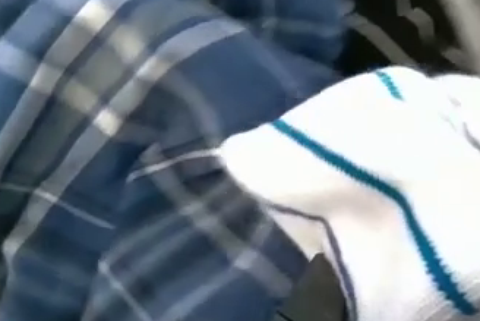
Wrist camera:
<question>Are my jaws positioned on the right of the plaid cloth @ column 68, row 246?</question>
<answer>yes</answer>
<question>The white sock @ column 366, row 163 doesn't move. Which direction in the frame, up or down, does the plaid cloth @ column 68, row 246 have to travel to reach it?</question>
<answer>up</answer>
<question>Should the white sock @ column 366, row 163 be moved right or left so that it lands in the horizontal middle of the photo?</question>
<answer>left</answer>
